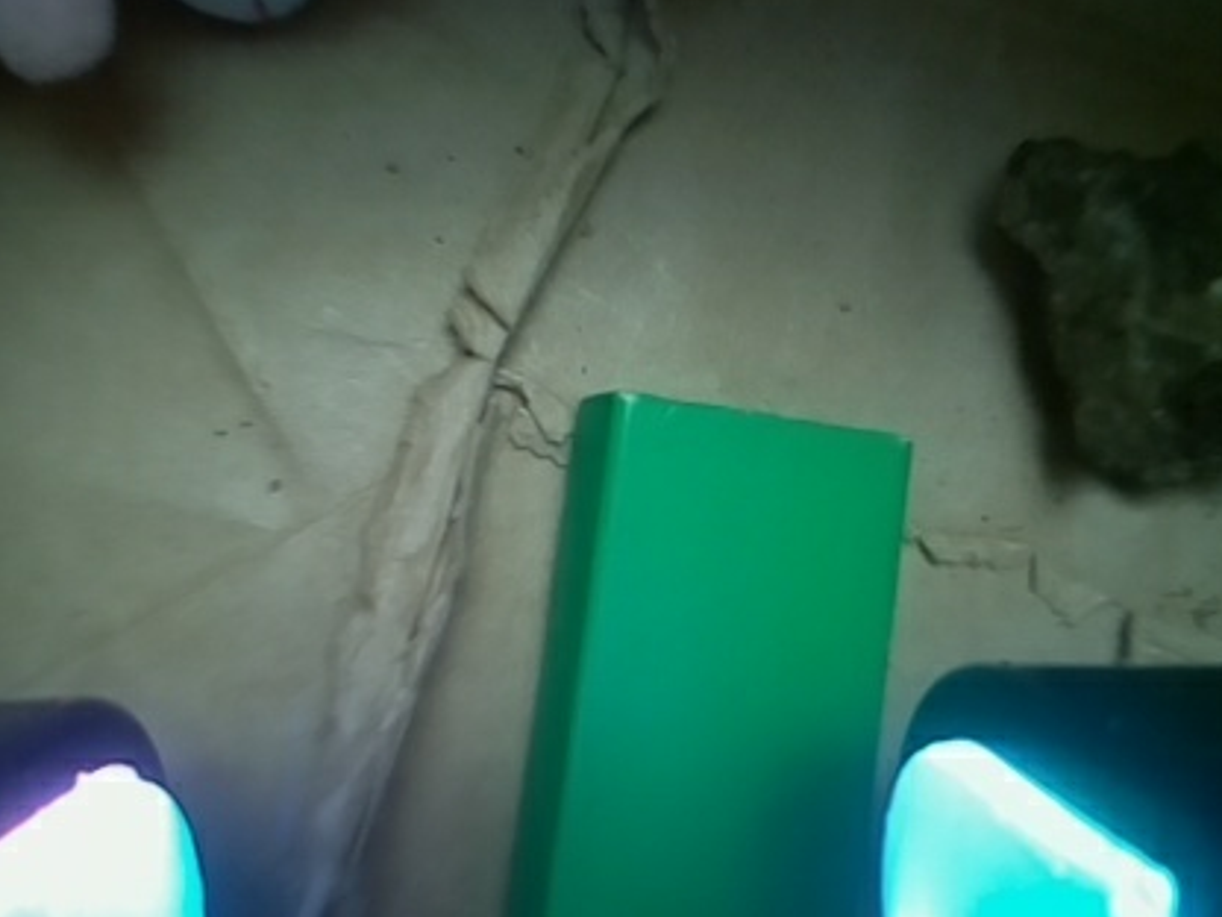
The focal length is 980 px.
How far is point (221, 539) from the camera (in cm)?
9.5
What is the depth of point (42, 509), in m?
0.094
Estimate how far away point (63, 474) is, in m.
0.095
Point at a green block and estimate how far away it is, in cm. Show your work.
Pixel: (691, 862)
Endpoints: (533, 743), (873, 790)
Span in pixels = sqrt((873 - 533)^2 + (790 - 743)^2) = 343 px
Physical span ≈ 3.1 cm
Depth = focal length * physical span / span in pixels = 980 * 3.1 / 343 = 8.9 cm
